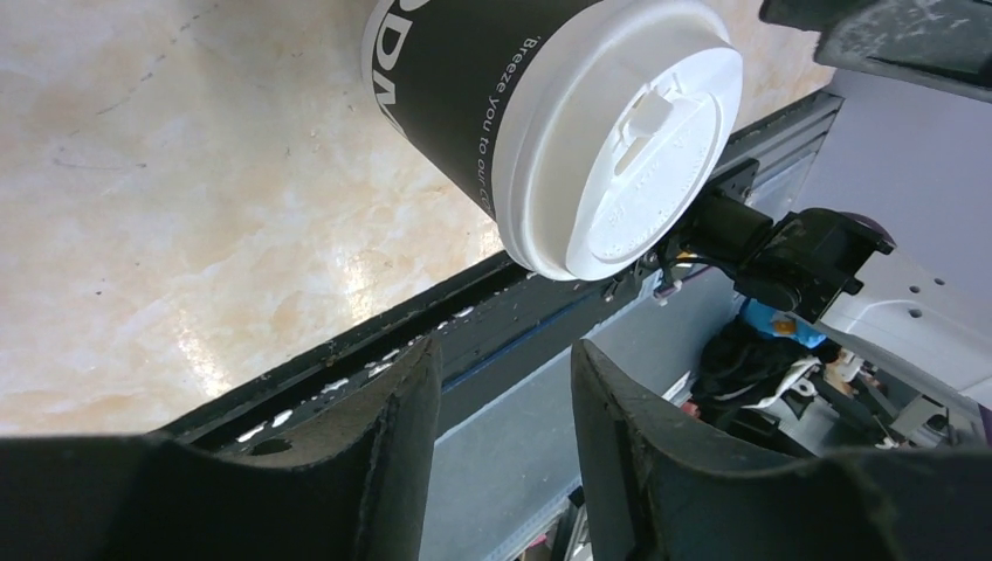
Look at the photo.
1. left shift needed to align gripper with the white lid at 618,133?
No.
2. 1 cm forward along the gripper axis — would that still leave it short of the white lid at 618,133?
Yes.
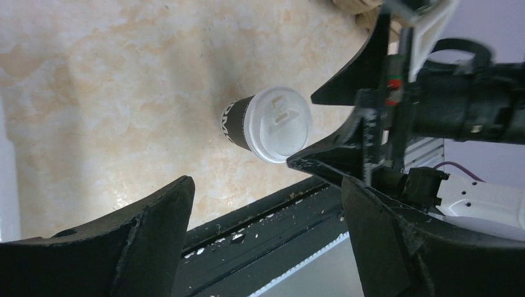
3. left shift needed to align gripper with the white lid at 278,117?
No.
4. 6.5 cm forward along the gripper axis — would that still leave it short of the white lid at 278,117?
Yes.
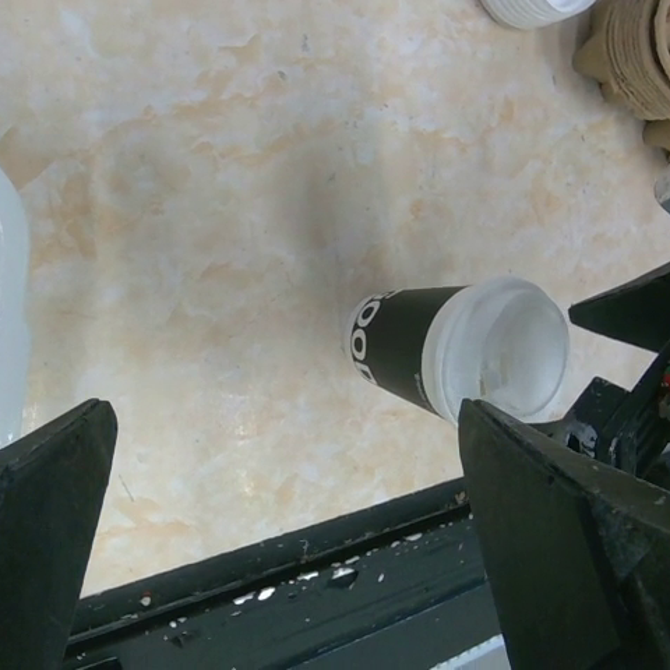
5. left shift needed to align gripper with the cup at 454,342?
No.
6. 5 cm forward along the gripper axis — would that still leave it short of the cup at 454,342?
Yes.
